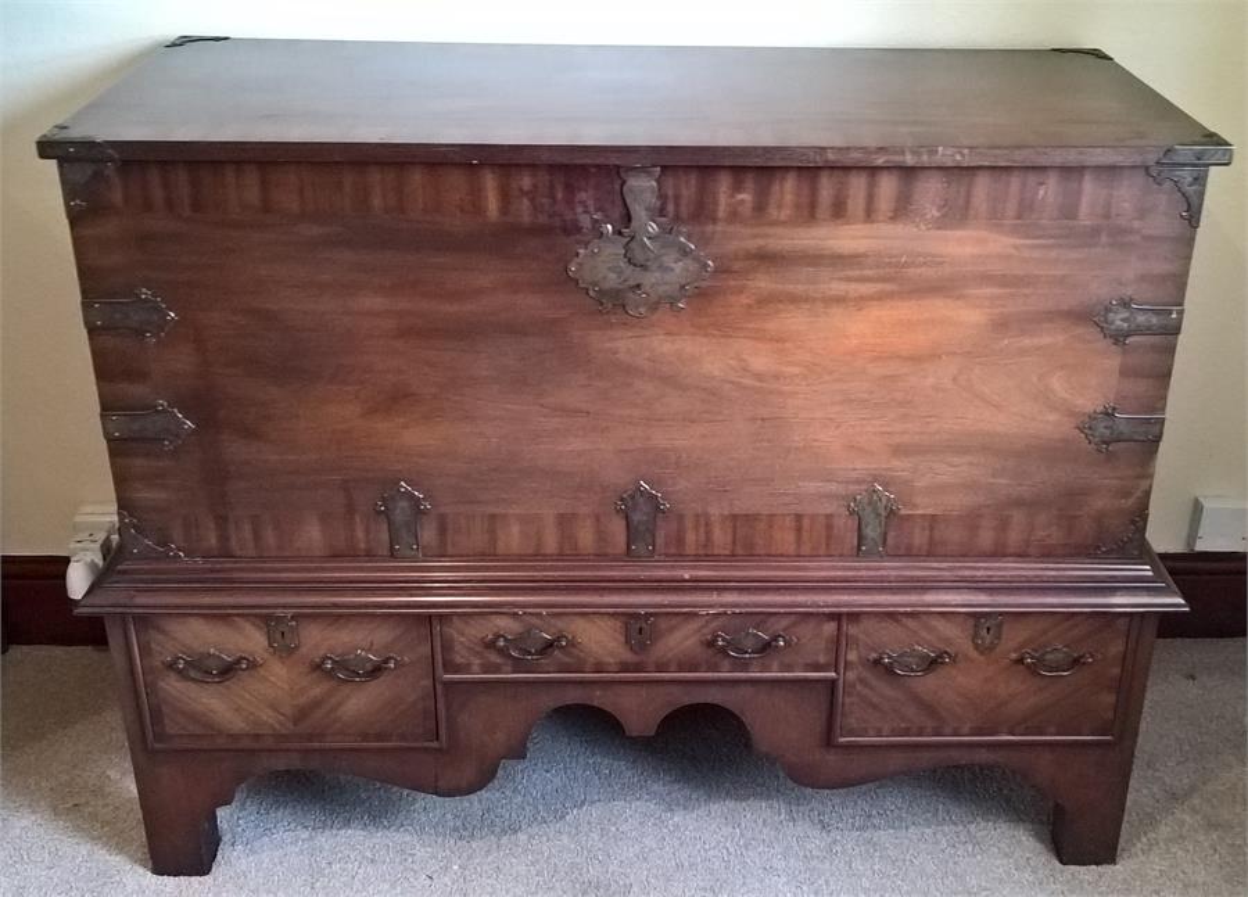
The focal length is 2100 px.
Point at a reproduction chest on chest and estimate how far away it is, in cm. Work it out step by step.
Location: (630, 404)
Opposite edges: (106, 404), (1162, 404)
Apparent size = 1162 - 106 = 1056 px
Actual size ≈ 114.9 cm
Depth = focal length · actual size / apparent size = 2100 · 114.9 / 1056 = 228.5 cm
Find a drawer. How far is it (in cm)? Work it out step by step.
Location: (649, 652)
Opposite edges: (444, 643), (835, 643)
Apparent size = 835 - 444 = 391 px
Actual size ≈ 44.5 cm
Depth = focal length · actual size / apparent size = 2100 · 44.5 / 391 = 239.0 cm
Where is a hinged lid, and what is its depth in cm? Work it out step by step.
Location: (630, 104)
Opposite edges: (56, 129), (1220, 137)
Apparent size = √((1220 - 56)² + (137 - 129)²) = 1164 px
Actual size ≈ 125.7 cm
Depth = focal length · actual size / apparent size = 2100 · 125.7 / 1164 = 226.8 cm
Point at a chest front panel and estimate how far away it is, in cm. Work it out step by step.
Location: (613, 395)
Opposite edges: (97, 354), (1171, 354)
Apparent size = 1171 - 97 = 1074 px
Actual size ≈ 114.4 cm
Depth = focal length · actual size / apparent size = 2100 · 114.4 / 1074 = 223.7 cm
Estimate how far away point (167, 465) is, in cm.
228.4
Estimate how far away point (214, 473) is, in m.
2.287
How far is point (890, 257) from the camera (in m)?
2.189
